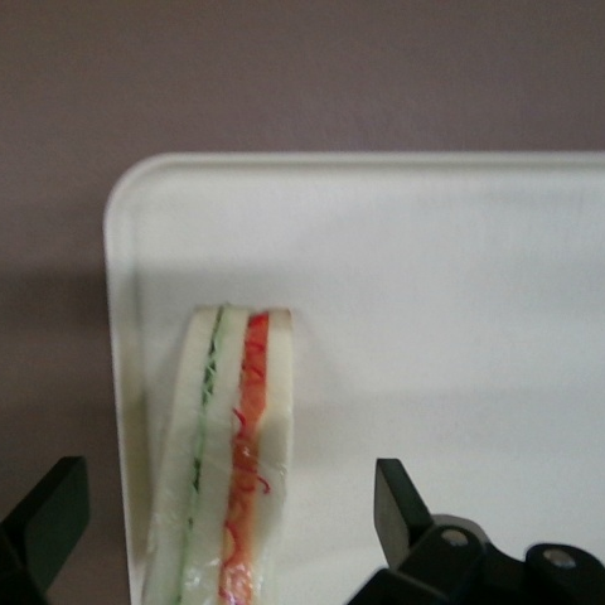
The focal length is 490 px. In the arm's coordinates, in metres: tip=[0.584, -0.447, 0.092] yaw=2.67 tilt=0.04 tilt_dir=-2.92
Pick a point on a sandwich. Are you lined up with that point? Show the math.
Sandwich: at (224, 455)
Spot straight below the gripper: (238, 430)
Offset right in the picture ≈ -0.005 m
Offset up in the picture ≈ -0.008 m
Picture right, in the arm's axes = (cos(yaw), sin(yaw)) = (cos(2.67), sin(2.67)) = (-0.891, 0.454)
Picture up, in the arm's axes = (-sin(yaw), cos(yaw)) = (-0.454, -0.891)
Move = offset right * picture right + offset up * picture up = -0.005 * (-0.891, 0.454) + (-0.008) * (-0.454, -0.891) = (0.008, 0.005) m
Goal = tip + move = (0.584, -0.447) + (0.008, 0.005) = (0.592, -0.442) m
Distance to move = sqrt(0.008^2 + 0.005^2) = 0.009 m
Lined up (within 0.02 m)? 0.009 < 0.02, so yes
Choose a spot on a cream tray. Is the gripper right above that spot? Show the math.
Cream tray: at (470, 316)
Spot straight below the gripper: (238, 430)
Offset right in the picture ≈ 0.118 m
Offset up in the picture ≈ 0.034 m
Picture right, in the arm's axes = (cos(yaw), sin(yaw)) = (cos(2.67), sin(2.67)) = (-0.891, 0.454)
Picture up, in the arm's axes = (-sin(yaw), cos(yaw)) = (-0.454, -0.891)
Move = offset right * picture right + offset up * picture up = 0.118 * (-0.891, 0.454) + 0.034 * (-0.454, -0.891) = (-0.121, 0.023) m
Goal = tip + move = (0.584, -0.447) + (-0.121, 0.023) = (0.463, -0.424) m
Distance to move = sqrt((-0.121)^2 + 0.023^2) = 0.123 m
Lined up (within 0.02 m)? 0.123 >= 0.02, so no
